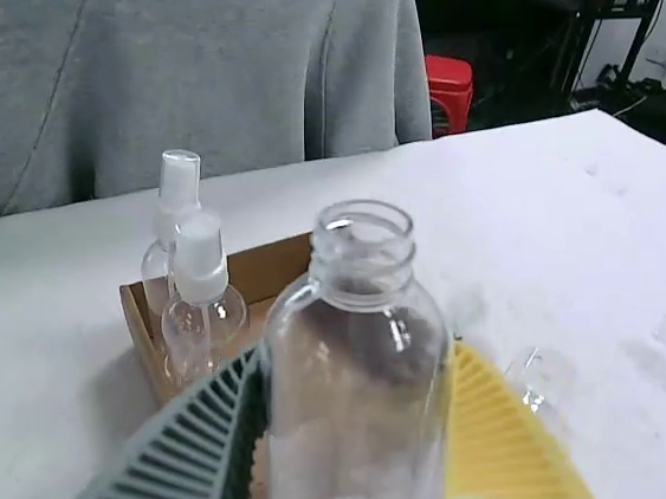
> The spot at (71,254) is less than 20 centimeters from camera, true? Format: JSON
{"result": false}
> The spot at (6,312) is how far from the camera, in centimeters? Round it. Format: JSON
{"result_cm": 42}
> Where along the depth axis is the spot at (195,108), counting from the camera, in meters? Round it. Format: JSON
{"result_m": 0.53}
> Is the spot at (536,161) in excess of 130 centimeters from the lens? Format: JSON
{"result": false}
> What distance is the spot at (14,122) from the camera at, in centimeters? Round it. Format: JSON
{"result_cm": 47}
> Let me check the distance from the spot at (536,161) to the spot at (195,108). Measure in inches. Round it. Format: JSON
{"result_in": 17}
